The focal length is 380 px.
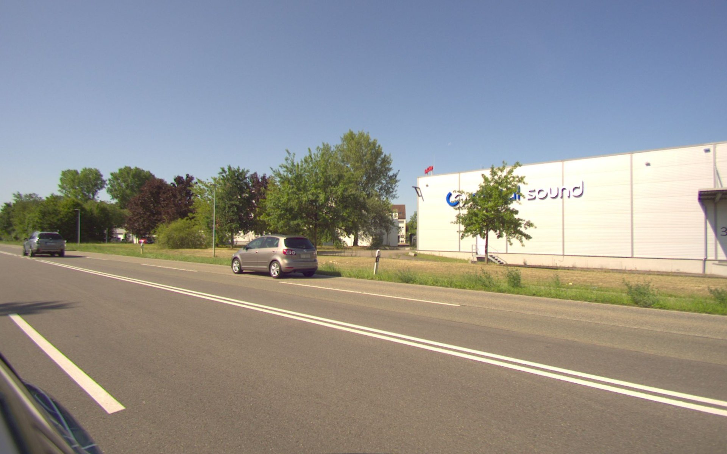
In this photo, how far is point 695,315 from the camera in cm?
751

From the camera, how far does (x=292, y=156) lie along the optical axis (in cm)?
2770

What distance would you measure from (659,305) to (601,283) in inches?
192

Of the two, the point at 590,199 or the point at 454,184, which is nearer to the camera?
the point at 590,199

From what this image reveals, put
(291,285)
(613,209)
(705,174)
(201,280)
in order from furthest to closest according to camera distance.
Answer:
(613,209)
(705,174)
(201,280)
(291,285)

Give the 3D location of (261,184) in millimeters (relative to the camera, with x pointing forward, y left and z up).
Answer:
(56328, 14403, 5958)

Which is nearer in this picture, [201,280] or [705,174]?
[201,280]

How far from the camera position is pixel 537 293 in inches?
397

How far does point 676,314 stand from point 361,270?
9592 millimetres

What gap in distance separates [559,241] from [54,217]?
9270 cm

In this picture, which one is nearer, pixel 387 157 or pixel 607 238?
pixel 607 238

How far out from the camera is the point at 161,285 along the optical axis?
35.1 ft

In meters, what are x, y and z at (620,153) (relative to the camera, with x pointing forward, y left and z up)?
(31.02, -21.56, 5.78)

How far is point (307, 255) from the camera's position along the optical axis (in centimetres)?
1238

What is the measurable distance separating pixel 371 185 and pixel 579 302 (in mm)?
47519

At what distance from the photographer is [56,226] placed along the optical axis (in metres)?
79.6

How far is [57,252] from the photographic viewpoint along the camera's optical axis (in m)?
24.6

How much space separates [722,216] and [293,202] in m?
30.5

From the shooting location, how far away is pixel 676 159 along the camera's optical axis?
2869 cm

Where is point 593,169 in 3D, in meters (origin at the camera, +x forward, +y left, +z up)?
(32.23, -20.09, 4.65)

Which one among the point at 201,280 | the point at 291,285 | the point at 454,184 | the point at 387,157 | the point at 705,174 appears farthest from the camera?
the point at 387,157

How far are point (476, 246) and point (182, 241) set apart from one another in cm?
3051

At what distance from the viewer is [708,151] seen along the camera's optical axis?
27.5 m
